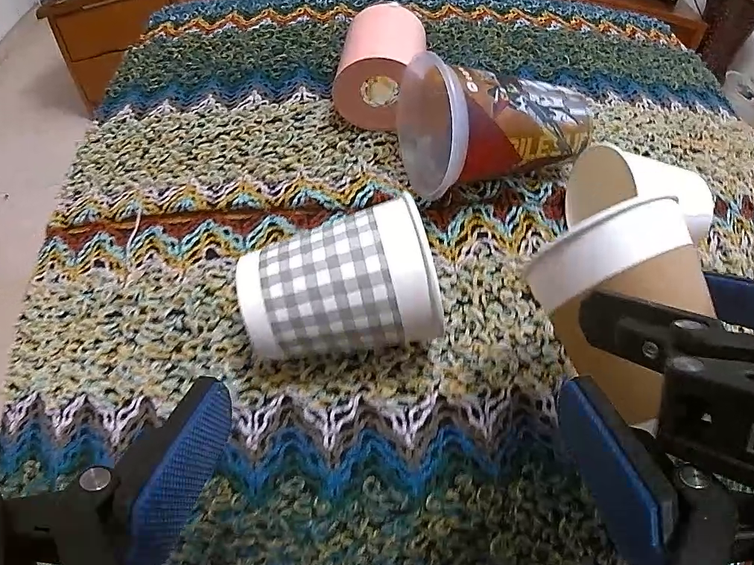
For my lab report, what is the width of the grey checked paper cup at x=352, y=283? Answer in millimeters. 56 mm
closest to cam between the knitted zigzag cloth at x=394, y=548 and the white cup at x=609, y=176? The knitted zigzag cloth
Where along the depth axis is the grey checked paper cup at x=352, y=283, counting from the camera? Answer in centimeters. 18.6 cm
